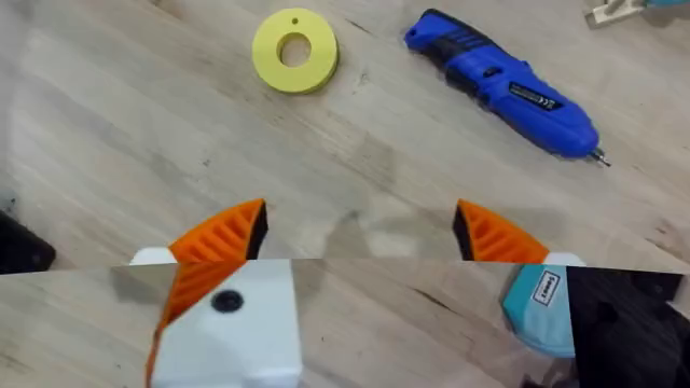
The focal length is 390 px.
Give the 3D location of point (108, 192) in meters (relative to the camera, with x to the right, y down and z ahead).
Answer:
(-0.266, 0.005, 0.436)

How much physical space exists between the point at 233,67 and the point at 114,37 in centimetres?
14.3

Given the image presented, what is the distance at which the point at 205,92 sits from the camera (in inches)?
16.94

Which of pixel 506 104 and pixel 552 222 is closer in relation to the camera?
pixel 506 104

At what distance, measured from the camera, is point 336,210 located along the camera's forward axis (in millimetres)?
412

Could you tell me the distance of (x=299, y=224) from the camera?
41.5 centimetres

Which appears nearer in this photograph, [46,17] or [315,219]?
[315,219]

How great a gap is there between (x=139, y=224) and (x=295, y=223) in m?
0.17

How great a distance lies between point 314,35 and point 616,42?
0.30m

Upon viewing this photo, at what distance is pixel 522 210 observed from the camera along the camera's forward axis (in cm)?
39.5

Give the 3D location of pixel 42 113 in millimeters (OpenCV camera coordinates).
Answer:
(-348, -85, 447)

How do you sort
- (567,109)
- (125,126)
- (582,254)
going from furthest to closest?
1. (125,126)
2. (582,254)
3. (567,109)

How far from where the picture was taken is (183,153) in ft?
1.41

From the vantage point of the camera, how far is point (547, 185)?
394mm

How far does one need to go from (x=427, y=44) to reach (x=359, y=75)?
0.07m

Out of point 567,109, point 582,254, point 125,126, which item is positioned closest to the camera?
point 567,109

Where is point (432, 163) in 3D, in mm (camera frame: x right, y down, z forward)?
(85, -26, 405)

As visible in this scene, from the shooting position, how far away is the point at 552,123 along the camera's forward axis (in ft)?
1.17

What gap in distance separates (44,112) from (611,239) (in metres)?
0.62

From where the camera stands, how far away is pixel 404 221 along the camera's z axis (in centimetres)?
40.5

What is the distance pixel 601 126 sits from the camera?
1.285 feet

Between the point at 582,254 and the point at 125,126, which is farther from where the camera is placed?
the point at 125,126

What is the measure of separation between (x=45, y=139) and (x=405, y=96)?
40.5 cm
